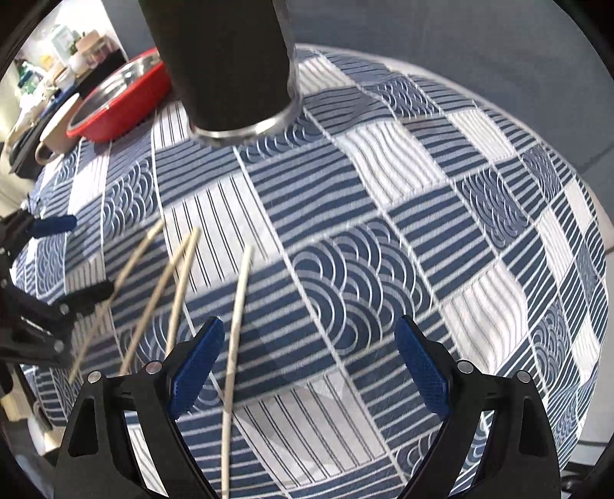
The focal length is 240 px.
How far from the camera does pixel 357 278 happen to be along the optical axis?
0.468 ft

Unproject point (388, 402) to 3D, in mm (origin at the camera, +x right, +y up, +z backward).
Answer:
(50, -89, -118)

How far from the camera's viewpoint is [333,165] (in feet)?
0.552

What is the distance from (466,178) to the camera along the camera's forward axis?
0.166 m

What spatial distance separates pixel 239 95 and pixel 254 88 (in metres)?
0.012

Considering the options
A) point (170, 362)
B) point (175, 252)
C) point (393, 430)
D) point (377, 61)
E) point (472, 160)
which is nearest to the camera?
point (170, 362)

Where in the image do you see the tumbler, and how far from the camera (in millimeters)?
[230,61], 109 millimeters

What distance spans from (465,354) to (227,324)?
0.158 m

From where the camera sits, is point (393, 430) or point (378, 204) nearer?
point (393, 430)

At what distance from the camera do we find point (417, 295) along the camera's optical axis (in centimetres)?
13.8

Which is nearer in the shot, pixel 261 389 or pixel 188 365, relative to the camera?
pixel 188 365

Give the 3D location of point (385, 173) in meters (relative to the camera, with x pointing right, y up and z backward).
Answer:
(0.060, 0.063, -0.166)

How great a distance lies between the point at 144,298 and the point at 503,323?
0.268m

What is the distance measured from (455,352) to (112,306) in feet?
0.839

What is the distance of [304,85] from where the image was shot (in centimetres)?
20.7

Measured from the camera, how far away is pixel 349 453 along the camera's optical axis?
10.7 centimetres

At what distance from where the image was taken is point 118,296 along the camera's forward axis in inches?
5.55

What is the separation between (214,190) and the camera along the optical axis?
0.164 m
